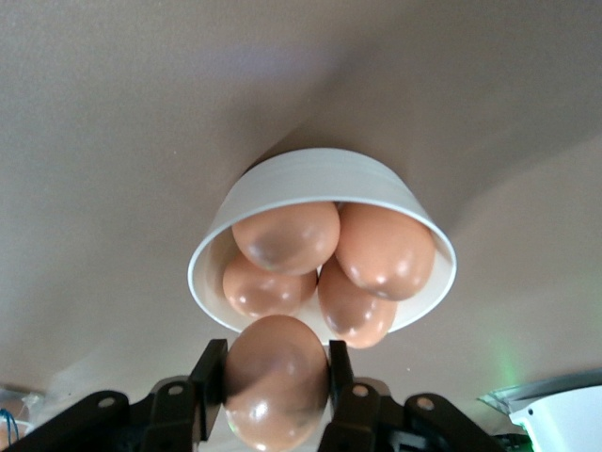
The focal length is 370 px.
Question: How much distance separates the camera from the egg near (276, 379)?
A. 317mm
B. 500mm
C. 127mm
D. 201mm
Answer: C

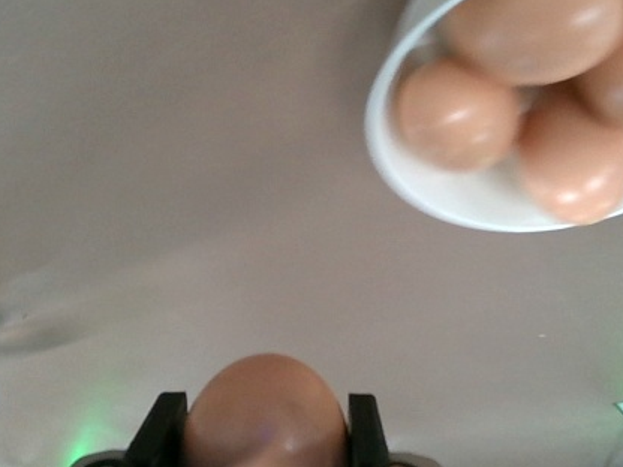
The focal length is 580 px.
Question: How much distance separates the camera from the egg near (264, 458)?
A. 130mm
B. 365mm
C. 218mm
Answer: A

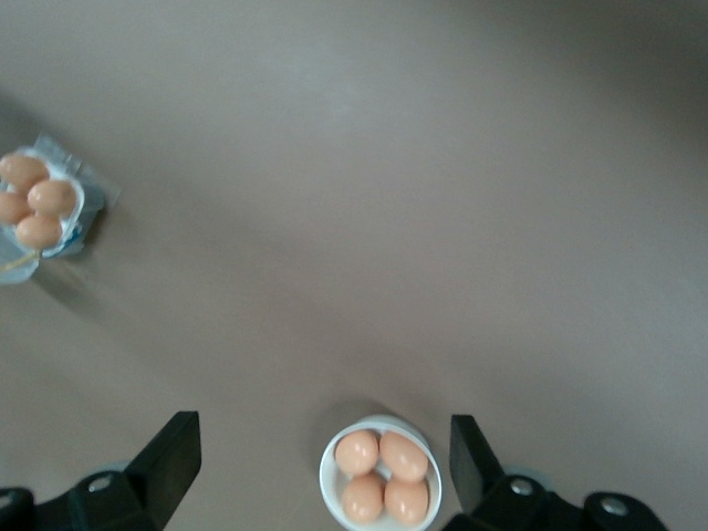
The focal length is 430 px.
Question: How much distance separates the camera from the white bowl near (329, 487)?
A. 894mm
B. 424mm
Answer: B

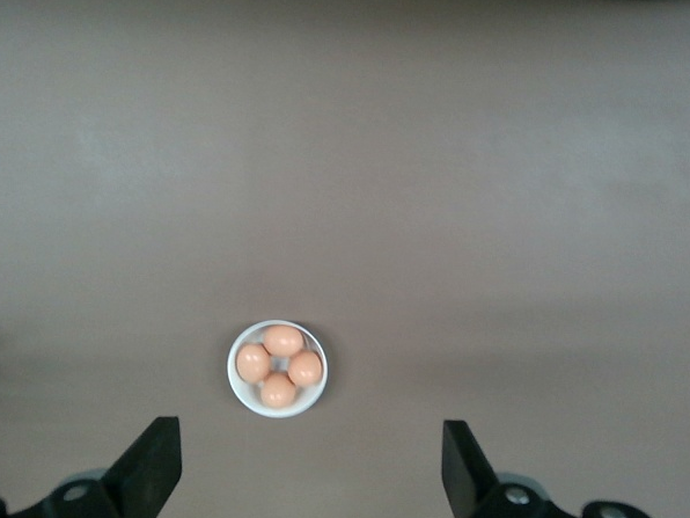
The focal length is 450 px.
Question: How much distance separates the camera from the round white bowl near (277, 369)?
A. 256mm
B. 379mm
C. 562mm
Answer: C

